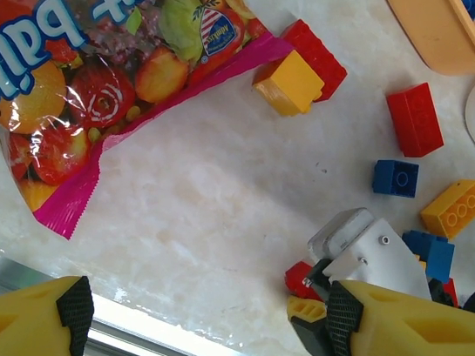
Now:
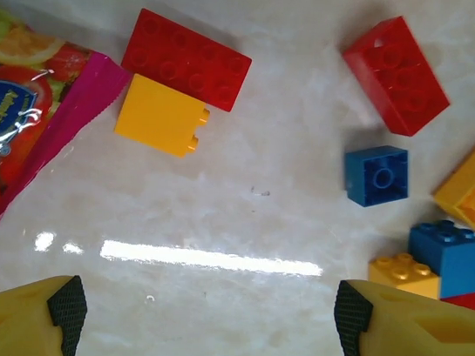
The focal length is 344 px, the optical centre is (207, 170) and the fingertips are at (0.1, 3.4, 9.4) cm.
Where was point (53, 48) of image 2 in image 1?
[253, 15]
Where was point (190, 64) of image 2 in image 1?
[318, 59]
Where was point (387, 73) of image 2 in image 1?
[415, 113]
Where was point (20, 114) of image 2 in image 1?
[223, 42]
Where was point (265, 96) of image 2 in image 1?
[340, 104]
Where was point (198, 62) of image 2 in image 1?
[322, 60]
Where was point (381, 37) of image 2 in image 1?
[415, 90]
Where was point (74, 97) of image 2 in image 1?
[250, 49]
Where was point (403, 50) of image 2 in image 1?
[424, 102]
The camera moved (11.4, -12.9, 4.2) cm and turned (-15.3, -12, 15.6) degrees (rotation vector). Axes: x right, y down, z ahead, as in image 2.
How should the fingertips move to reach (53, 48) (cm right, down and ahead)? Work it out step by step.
In image 1: (253, 15)
Lens distortion: small
Corrected for the turn = (253, 15) rotated by (15.3, 12, -15.6) degrees = (276, -144)
Shift in x = 276 − 53 = 223 px
Pixels from centre = 276 − 207 = 69 px
Depth = (focal length × move right − pixels from centre × move ahead) / shift = (344 × 11.4 − 69 × 4.2) / 223 = (3921.6 − 289.8) / 223 = 3631.8 / 223 = 16.3 cm
Right of the camera = (x − centre x) × depth / focal length = (53 − 207) × 16.3 / 344 = -7.3 cm
Down from the camera = (y − centre y) × depth / focal length = (48 − 170) × 16.3 / 344 = -5.8 cm
From the fingertips = (right, down, depth) − fingertips = (-7.3, -5.8, 16.3) − (0.1, 3.4, 9.4) = (-7.4, -9.2, 6.9) cm
Would closing now pinch that exact spot? no
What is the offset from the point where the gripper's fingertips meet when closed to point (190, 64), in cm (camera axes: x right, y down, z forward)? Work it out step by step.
In image 1: (318, 59)
Lens distortion: small
Corrected for the turn = (318, 59) rotated by (15.3, 12, -15.6) degrees = (371, -118)
Shift in y = -118 − 64 = -182 px
Pixels from centre = -118 − 170 = -288 px
Depth = (focal length × move down − pixels from centre × move ahead) / shift = (344 × (-12.9) − (-288) × 4.2) / (-182) = (-4437.6 − (-1209.6)) / (-182) = -3228 / (-182) = 17.7 cm
Right of the camera = (x − centre x) × depth / focal length = (190 − 207) × 17.7 / 344 = -0.9 cm
Down from the camera = (y − centre y) × depth / focal length = (64 − 170) × 17.7 / 344 = -5.5 cm
From the fingertips = (right, down, depth) − fingertips = (-0.9, -5.5, 17.7) − (0.1, 3.4, 9.4) = (-1.0, -8.9, 8.3) cm
Would closing now pinch that exact spot? no
